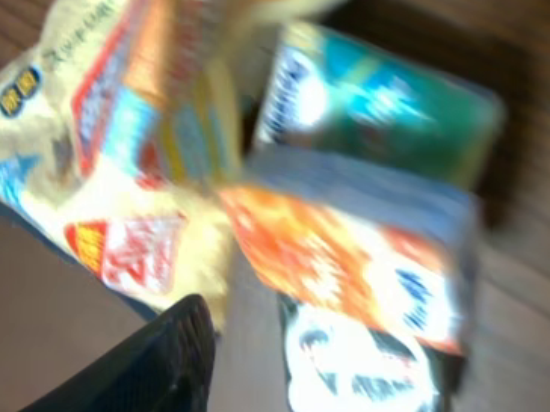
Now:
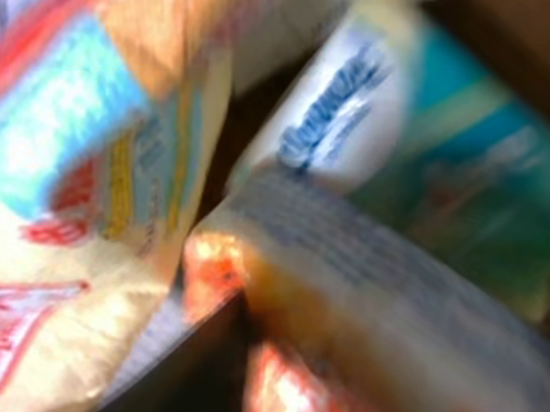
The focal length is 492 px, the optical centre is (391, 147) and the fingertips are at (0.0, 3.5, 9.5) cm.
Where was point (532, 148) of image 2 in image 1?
[410, 84]
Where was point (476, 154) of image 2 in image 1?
[376, 98]
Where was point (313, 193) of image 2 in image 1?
[287, 148]
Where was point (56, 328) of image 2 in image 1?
[185, 248]
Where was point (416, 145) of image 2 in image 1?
[338, 104]
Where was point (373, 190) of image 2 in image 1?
[324, 138]
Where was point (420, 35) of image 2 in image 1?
[319, 40]
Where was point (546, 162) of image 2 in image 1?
[424, 89]
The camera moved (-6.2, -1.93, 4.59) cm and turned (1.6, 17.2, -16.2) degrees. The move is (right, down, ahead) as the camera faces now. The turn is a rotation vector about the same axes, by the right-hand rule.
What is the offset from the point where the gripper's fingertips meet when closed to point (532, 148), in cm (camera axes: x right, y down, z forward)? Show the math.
Match in image 1: (410, 84)
Lens distortion: small
Without the rotation = (410, 84) rotated by (-1.6, -17.2, 16.2) degrees = (277, 83)
Disparity in x = 277 - 532 = -255 px
Pixels from centre = 277 - 391 = -114 px
Depth = (focal length * move right - pixels from centre * move ahead) / disparity = (492 * (-6.2) - (-114) * 4.59) / (-255) = (-3050.4 - (-523.26)) / (-255) = -2527.14 / (-255) = 9.9 cm
Right of the camera = (x - centre x) * depth / focal length = (532 - 391) * 9.9 / 492 = 2.8 cm
Down from the camera = (y - centre y) * depth / focal length = (148 - 147) * 9.9 / 492 = 0.0 cm
Offset = (right, down, depth) - fingertips = (2.8, 0.0, 9.9) - (0.0, 3.5, 9.5) = (2.8, -3.5, 0.4) cm
If I closed now, would that point be between the fingertips? no
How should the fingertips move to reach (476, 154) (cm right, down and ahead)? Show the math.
Match in image 1: (376, 98)
Lens distortion: small
Without the rotation = (376, 98) rotated by (-1.6, -17.2, 16.2) degrees = (238, 86)
Disparity in x = 238 - 476 = -238 px
Pixels from centre = 238 - 391 = -153 px
Depth = (focal length * move right - pixels from centre * move ahead) / disparity = (492 * (-6.2) - (-153) * 4.59) / (-238) = (-3050.4 - (-702.27)) / (-238) = -2348.13 / (-238) = 9.9 cm
Right of the camera = (x - centre x) * depth / focal length = (476 - 391) * 9.9 / 492 = 1.7 cm
Down from the camera = (y - centre y) * depth / focal length = (154 - 147) * 9.9 / 492 = 0.1 cm
Offset = (right, down, depth) - fingertips = (1.7, 0.1, 9.9) - (0.0, 3.5, 9.5) = (1.7, -3.4, 0.4) cm
If I closed now, would that point be between the fingertips? no
